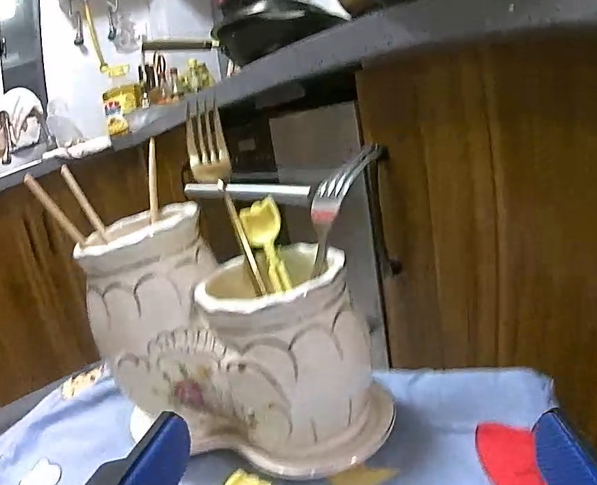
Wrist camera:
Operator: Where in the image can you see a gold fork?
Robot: column 208, row 154
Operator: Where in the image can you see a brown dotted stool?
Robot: not found
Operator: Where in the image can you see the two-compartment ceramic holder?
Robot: column 230, row 356
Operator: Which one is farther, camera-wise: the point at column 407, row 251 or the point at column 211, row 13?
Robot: the point at column 211, row 13
